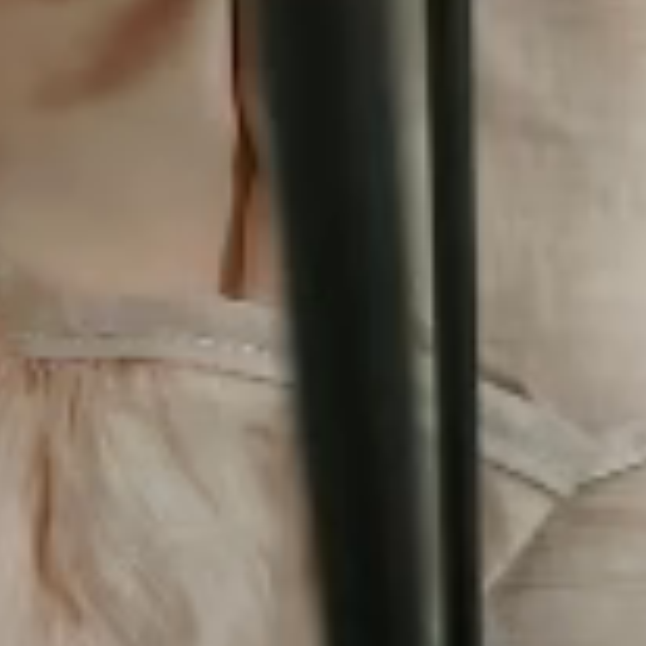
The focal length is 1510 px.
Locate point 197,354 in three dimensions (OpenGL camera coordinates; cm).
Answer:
(-1.5, -0.4, -18.7)

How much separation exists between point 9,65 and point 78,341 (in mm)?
81

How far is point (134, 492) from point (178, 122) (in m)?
0.09

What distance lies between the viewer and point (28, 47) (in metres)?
0.26

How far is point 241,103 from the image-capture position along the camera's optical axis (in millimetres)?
262

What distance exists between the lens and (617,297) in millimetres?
286

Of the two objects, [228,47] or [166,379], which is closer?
[166,379]

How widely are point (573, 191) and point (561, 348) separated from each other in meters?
0.03

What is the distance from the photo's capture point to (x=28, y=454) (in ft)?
0.66

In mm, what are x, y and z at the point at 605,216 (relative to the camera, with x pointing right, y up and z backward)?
(54, 21, -292)

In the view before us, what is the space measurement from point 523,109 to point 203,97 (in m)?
0.07

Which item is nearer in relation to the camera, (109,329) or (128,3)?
(109,329)

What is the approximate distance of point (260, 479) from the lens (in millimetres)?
192

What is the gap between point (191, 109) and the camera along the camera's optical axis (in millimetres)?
260

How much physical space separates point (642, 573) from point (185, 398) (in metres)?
0.10

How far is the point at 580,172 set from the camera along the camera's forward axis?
294 millimetres

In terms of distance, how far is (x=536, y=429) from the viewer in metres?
0.22

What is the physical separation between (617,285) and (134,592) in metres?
0.13

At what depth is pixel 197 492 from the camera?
0.626 feet

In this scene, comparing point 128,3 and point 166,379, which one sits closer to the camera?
point 166,379

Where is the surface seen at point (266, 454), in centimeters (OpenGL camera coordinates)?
(-0.7, -1.7, -19.1)
